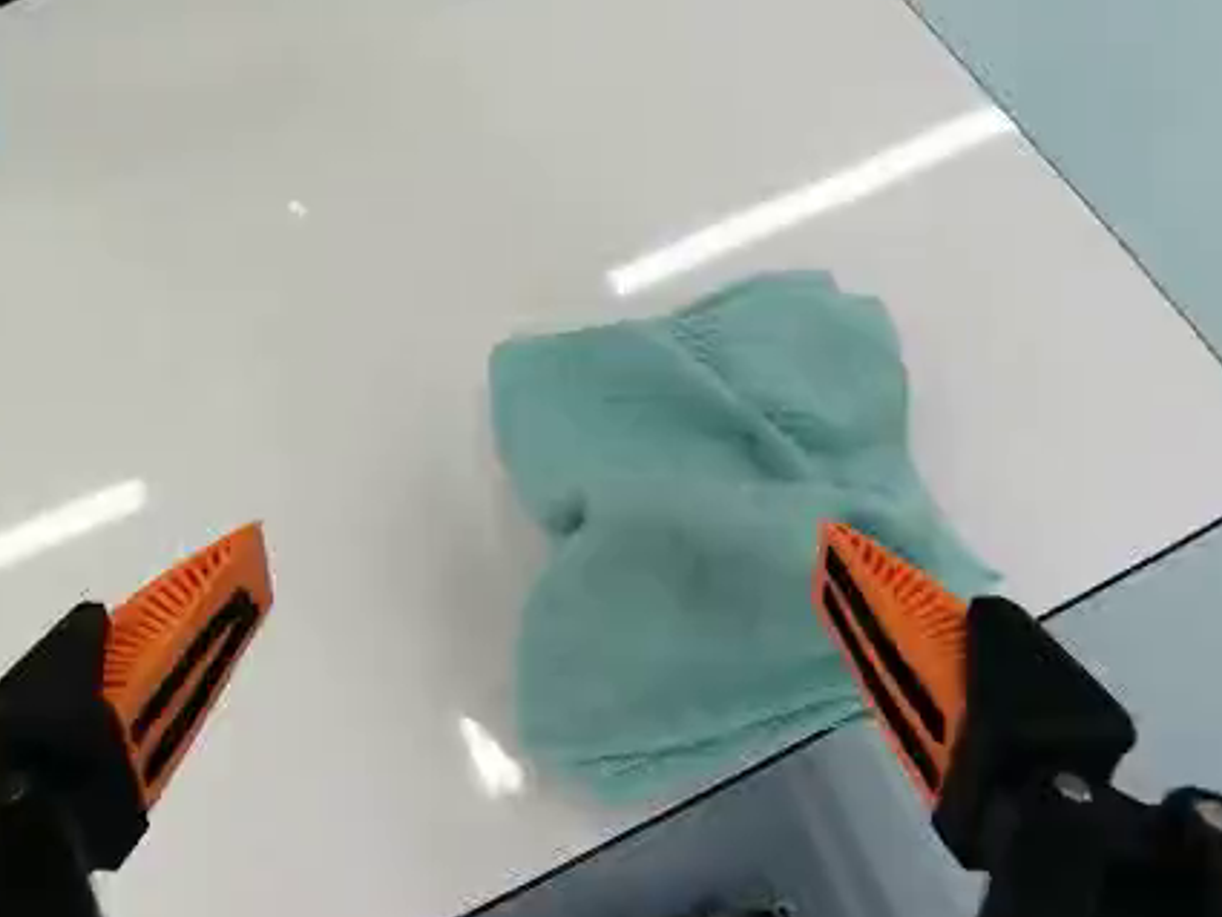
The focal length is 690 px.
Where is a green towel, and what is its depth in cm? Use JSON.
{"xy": [708, 518], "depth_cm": 23.5}
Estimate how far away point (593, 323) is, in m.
0.346
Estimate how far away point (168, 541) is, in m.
0.329
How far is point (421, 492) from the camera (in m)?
0.326
